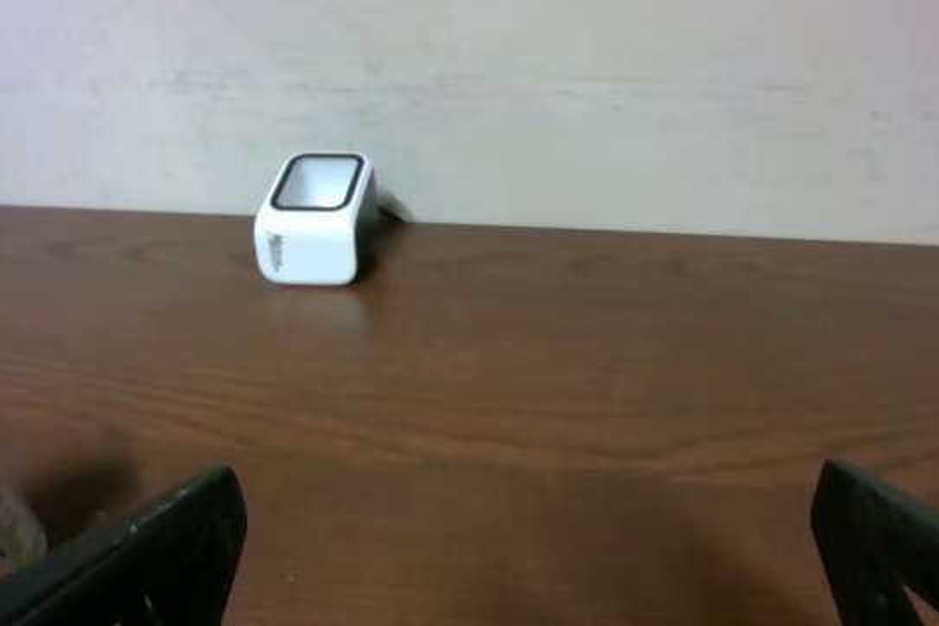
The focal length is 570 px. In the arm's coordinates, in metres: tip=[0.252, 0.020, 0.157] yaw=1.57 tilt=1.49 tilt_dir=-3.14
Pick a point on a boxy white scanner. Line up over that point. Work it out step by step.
Boxy white scanner: pixel (315, 218)
Spot straight below the gripper: below the picture
Gap right in the picture ≈ -0.176 m
Gap up in the picture ≈ 0.380 m
Picture right, in the arm's axes = (cos(yaw), sin(yaw)) = (cos(1.57), sin(1.57)) = (0.001, 1.000)
Picture up, in the arm's axes = (-sin(yaw), cos(yaw)) = (-1.000, 0.001)
Move = gap right · picture right + gap up · picture up = -0.176 · (0.001, 1.000) + 0.380 · (-1.000, 0.001) = (-0.380, -0.176) m
New position = tip + move = (0.252, 0.020) + (-0.380, -0.176) = (-0.128, -0.156) m
Distance to move = √((-0.380)² + (-0.176)²) = 0.419 m
Lined up already (within 0.02 m)? 0.419 ≥ 0.02, so no
